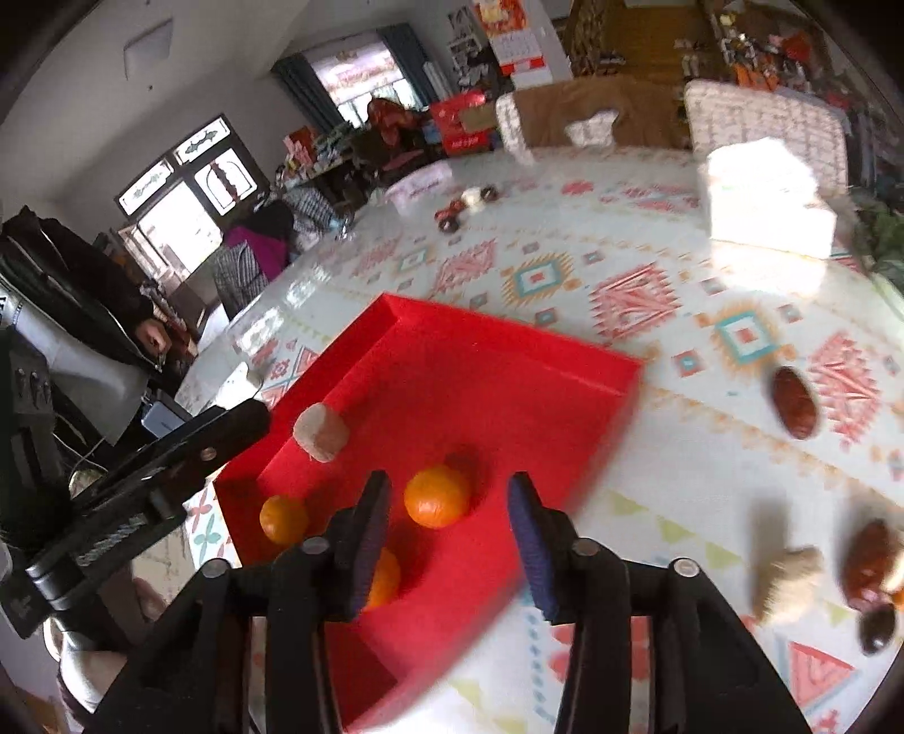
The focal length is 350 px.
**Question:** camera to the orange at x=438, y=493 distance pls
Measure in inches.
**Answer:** Looking through the camera, the orange at x=438, y=493 is about 6.5 inches away.

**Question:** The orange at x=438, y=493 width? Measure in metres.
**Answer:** The orange at x=438, y=493 is approximately 0.034 metres in width.

